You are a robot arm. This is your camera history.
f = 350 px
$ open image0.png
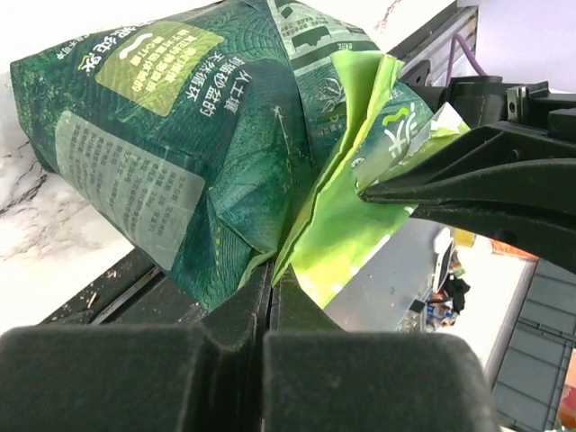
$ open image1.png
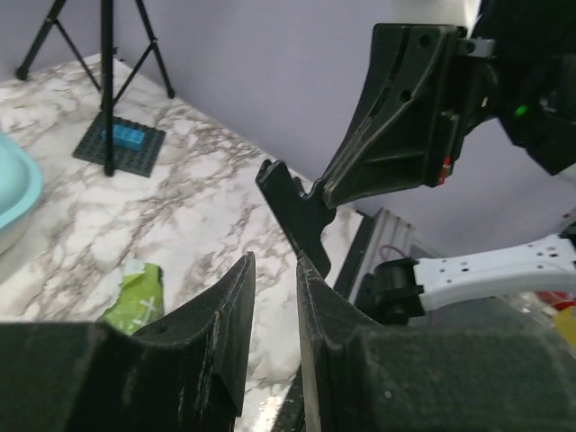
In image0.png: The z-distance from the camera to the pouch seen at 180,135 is 13.7 centimetres.
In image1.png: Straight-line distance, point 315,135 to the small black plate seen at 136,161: 37.0 centimetres.
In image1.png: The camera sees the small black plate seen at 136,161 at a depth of 63.1 centimetres.
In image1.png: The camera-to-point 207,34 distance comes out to 72.8 centimetres.
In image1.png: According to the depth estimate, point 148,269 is 32.5 centimetres from the camera.
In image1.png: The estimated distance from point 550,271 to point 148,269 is 45.3 centimetres.
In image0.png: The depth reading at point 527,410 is 176.9 centimetres.
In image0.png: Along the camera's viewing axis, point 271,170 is 14.1 centimetres out.
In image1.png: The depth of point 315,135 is 77.1 centimetres.
